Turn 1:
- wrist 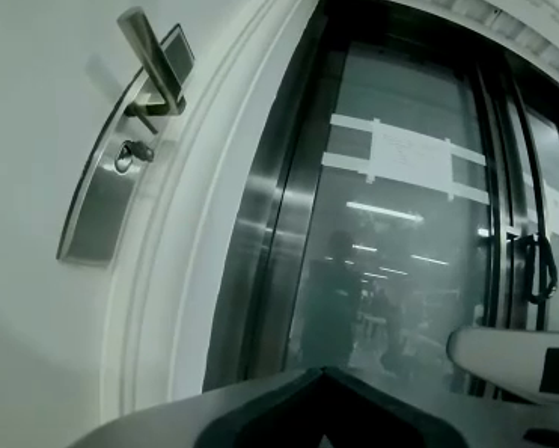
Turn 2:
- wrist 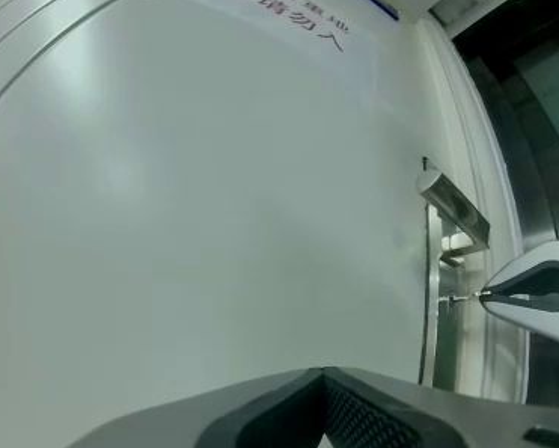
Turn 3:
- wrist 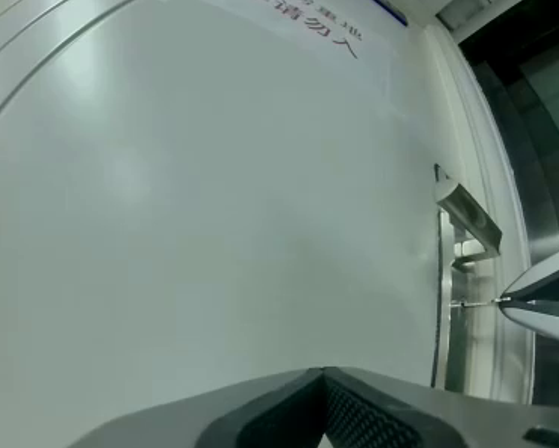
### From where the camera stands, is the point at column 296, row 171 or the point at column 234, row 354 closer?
the point at column 234, row 354

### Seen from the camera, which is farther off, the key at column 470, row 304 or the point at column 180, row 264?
the key at column 470, row 304

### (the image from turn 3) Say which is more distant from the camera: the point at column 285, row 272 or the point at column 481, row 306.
the point at column 481, row 306

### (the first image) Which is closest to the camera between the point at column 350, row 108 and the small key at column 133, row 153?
the small key at column 133, row 153

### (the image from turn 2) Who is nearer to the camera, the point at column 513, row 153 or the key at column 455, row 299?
the key at column 455, row 299

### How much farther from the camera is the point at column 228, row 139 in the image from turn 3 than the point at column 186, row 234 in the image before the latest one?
27 millimetres

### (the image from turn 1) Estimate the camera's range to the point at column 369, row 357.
550 millimetres

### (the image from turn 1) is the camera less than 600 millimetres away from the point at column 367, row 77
no

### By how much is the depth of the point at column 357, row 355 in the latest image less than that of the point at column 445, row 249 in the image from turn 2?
67 millimetres

